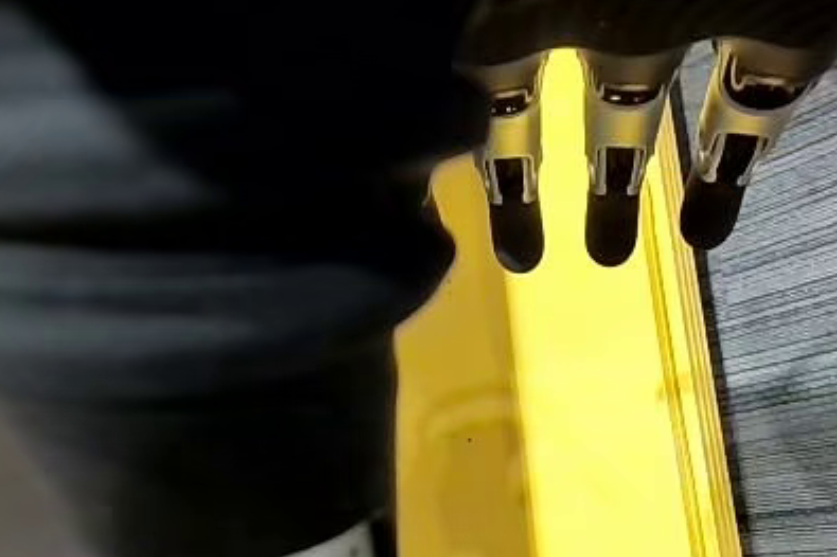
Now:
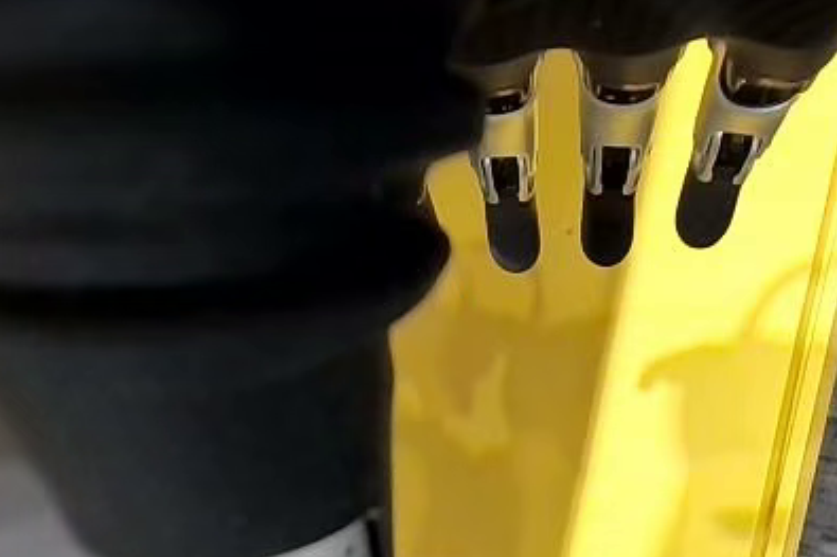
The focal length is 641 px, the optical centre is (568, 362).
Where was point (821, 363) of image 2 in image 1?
[708, 499]
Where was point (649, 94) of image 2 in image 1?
on the gripper
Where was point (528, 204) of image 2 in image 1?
on the gripper
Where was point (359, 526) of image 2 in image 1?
on the gripper
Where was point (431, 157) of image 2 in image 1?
on the gripper
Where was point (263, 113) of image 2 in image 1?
on the gripper
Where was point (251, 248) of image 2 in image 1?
on the gripper
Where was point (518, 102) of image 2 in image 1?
on the gripper
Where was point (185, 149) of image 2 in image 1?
on the gripper
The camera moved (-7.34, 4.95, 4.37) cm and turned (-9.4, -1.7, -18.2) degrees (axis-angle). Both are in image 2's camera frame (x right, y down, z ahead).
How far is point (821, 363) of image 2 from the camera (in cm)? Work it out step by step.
Match in image 1: (708, 499)
Lens distortion: small
Without the rotation = (708, 499) rotated by (9.4, 1.7, 18.2) degrees = (691, 433)
Shift in x = 691 - 821 = -130 px
Pixels from centre = 691 - 568 = 123 px
Depth = (focal length * move right - pixels from centre * move ahead) / shift = (641 * (-7.34) - 123 * 4.37) / (-130) = (-4704.94 - 537.51) / (-130) = -5242.45 / (-130) = 40.3 cm
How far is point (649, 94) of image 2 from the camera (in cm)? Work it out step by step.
Match in image 1: it moves with the camera, so can't triangulate
Depth: about 12.1 cm
